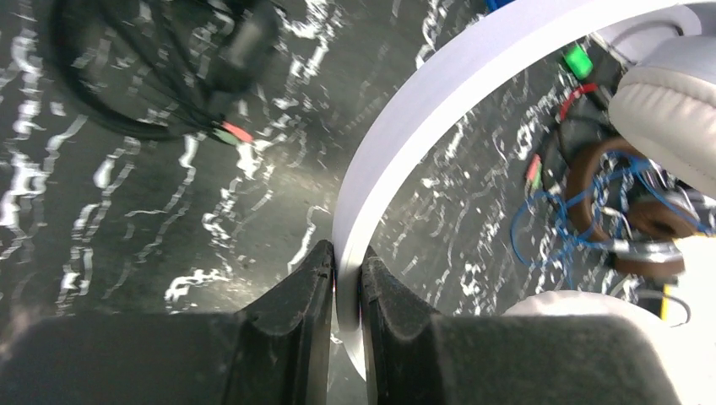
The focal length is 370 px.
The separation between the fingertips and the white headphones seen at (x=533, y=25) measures 0.10 metres.
